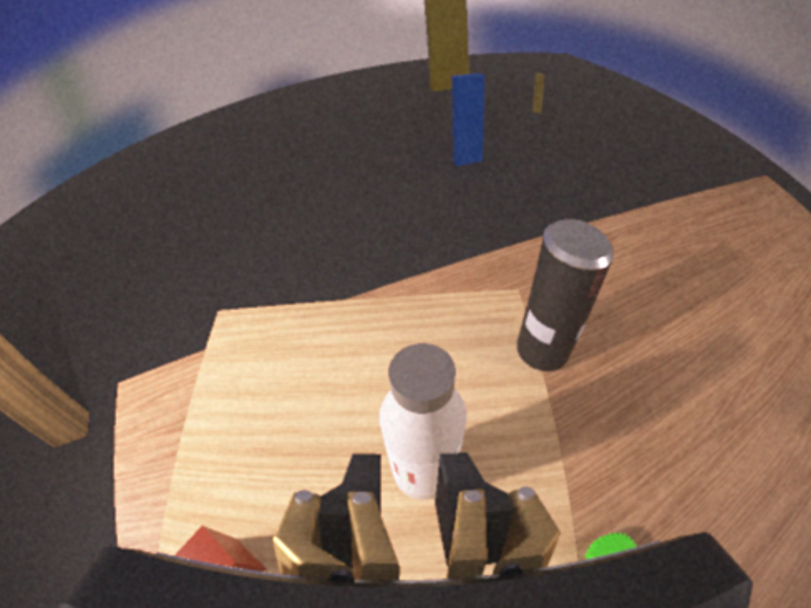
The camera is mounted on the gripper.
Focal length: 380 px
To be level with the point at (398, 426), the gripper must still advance 0.06 meters.
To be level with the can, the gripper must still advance 0.14 meters.
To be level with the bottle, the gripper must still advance 0.05 meters.
